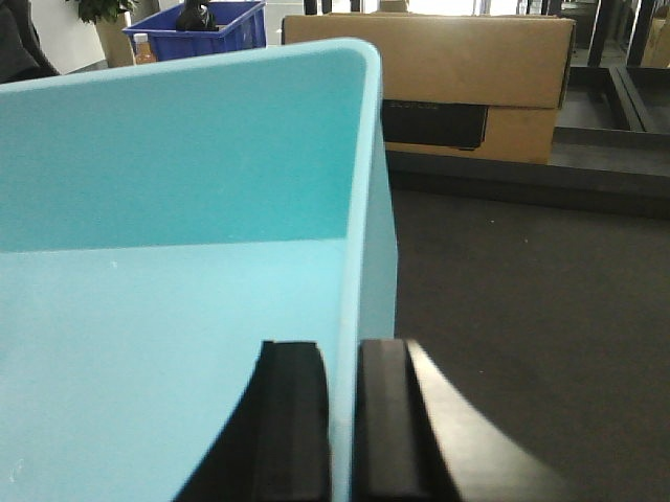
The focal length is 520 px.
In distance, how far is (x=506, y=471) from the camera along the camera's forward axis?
0.234ft

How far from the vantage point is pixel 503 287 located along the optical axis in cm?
73.5

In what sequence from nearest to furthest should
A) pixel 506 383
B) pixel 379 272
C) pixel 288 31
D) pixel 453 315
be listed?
pixel 379 272 → pixel 506 383 → pixel 453 315 → pixel 288 31

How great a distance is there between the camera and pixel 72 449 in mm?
218

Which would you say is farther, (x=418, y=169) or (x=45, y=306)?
(x=418, y=169)

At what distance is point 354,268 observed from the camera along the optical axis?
5.75 inches

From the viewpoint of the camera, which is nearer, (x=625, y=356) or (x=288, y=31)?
(x=625, y=356)

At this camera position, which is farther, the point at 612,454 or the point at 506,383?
the point at 506,383

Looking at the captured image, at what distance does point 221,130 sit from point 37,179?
9.4 cm

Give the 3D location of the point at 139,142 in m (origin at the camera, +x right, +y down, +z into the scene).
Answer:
(-0.092, -0.043, 0.247)

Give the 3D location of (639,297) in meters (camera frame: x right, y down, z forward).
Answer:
(0.411, 0.087, 0.704)

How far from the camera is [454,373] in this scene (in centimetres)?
60.7

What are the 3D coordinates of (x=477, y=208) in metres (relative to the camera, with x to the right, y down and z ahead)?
(0.253, -0.043, 0.913)

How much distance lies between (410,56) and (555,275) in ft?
1.370

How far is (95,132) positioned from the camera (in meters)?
0.244

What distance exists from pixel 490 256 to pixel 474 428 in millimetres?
744

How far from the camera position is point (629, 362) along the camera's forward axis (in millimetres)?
612

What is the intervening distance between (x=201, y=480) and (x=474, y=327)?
2.091 feet

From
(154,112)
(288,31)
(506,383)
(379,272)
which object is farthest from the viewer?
(288,31)

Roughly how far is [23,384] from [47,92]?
0.132 meters

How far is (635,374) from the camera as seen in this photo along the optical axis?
1.959ft

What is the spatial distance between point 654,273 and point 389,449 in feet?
2.629

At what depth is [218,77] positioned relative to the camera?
0.742 feet
